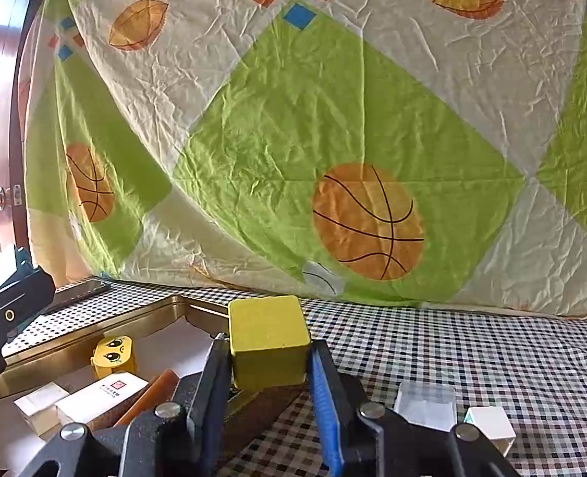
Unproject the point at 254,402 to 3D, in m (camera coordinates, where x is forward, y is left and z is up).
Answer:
(0.202, 0.026, -0.114)

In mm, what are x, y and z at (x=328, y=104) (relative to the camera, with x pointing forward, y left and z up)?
(408, -50, 182)

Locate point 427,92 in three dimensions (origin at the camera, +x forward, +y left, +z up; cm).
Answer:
(37.4, -18.3, 19.9)

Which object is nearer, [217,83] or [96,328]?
[96,328]

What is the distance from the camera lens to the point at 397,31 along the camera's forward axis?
366 mm

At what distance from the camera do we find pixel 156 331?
1.144ft

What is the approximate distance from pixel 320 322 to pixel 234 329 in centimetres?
31.5

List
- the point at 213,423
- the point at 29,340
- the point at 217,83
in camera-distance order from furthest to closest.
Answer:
the point at 217,83
the point at 29,340
the point at 213,423

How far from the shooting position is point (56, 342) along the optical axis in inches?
9.47

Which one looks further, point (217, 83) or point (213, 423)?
point (217, 83)

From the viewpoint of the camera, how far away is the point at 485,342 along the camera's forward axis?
1.113ft

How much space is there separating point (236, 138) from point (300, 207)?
0.138 metres

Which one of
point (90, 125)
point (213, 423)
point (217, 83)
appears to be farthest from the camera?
point (90, 125)

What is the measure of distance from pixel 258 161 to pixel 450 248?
294 millimetres

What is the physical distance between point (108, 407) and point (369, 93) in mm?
452

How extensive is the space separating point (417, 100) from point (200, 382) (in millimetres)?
420

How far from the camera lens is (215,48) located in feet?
1.402

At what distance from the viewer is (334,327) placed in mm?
404

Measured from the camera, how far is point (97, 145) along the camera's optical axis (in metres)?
0.512

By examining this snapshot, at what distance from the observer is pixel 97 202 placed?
532 millimetres

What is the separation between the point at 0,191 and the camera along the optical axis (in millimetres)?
562

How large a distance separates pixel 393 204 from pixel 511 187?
0.581ft

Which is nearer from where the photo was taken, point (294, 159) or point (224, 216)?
point (294, 159)
